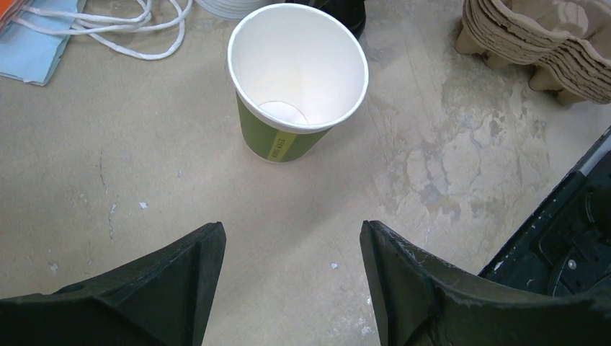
<question>Going by depth from the camera, is the spot at pixel <29, 201> the nearer one relative to the spot at pixel <449, 135>? Reply YES or NO.</question>
<answer>YES</answer>
<question>In this picture, how far from the camera is the spot at pixel <37, 40>, in inches?</question>
<answer>10.0 inches</answer>
<question>Between the spot at pixel <349, 148> and the spot at pixel <42, 237>, which is nearer the lens?</question>
<answer>The spot at pixel <42, 237></answer>
<question>Estimate the true distance between the spot at pixel <37, 40> and the spot at pixel <212, 184>. In inches, please.</question>
<answer>7.3 inches</answer>
<question>Need depth of the spot at pixel <212, 184> from the camera. In inches, please.</question>
<answer>10.4 inches</answer>
